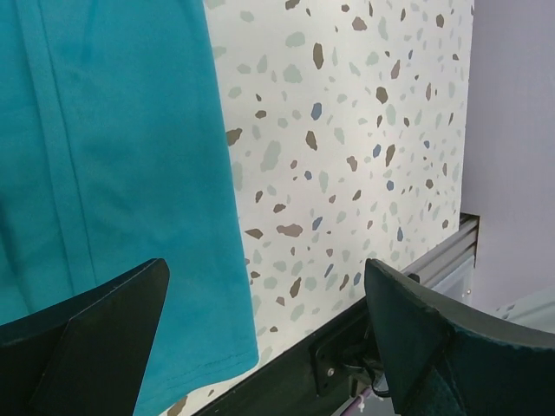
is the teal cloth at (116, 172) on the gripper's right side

No

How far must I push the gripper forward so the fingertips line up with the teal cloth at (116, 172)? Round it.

7 cm more.

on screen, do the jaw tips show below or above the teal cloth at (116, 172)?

In the camera image, the jaw tips are below the teal cloth at (116, 172).

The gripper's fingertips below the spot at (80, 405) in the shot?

No.

